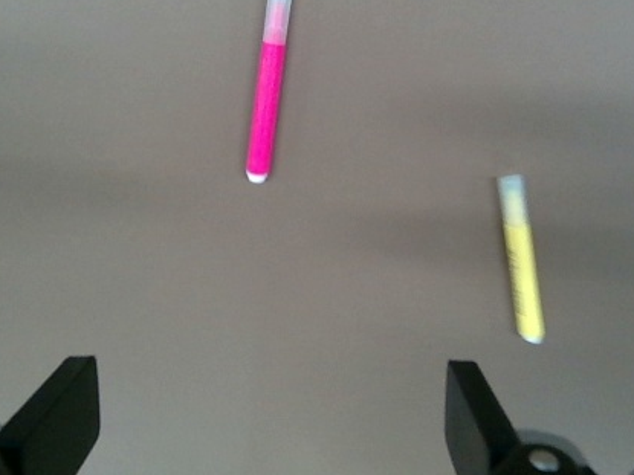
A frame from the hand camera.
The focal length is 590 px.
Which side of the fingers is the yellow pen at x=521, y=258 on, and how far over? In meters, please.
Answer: right 0.163 meters
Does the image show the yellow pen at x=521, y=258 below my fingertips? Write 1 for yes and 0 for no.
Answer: 0
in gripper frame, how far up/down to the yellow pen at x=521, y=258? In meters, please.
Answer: down 0.044 meters
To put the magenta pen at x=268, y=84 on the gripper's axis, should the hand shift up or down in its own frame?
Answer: up
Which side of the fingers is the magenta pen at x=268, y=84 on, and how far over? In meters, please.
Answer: left 0.020 meters
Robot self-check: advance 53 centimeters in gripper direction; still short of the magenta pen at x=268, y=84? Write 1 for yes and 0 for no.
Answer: 0
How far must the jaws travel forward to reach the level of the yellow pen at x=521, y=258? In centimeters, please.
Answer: approx. 26.3 centimeters
